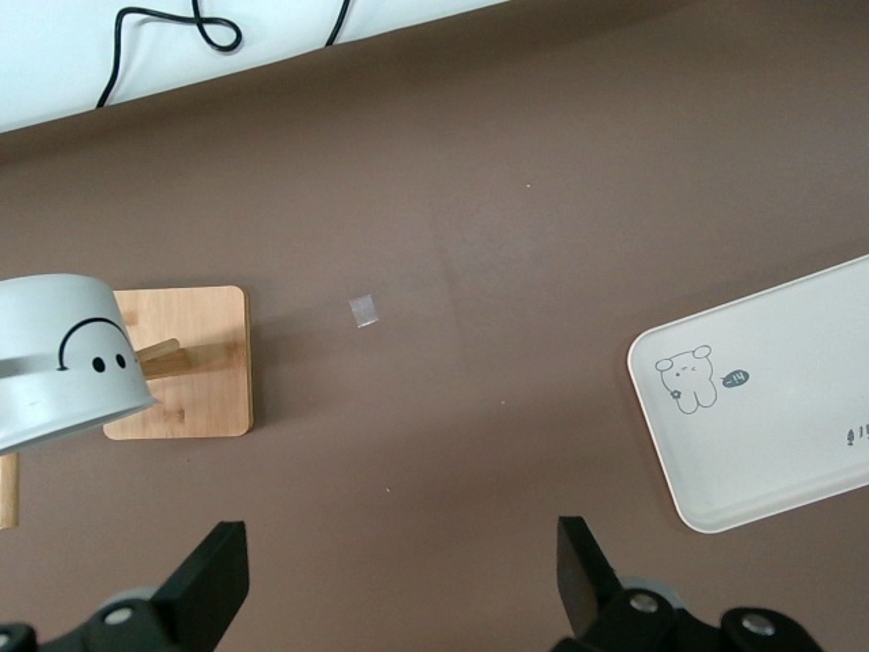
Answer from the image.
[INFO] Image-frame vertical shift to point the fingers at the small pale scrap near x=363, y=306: up
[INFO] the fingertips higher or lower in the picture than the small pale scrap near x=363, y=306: lower
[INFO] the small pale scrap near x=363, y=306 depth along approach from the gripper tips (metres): 0.403
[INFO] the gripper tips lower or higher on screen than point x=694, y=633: higher
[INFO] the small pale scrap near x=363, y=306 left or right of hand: left
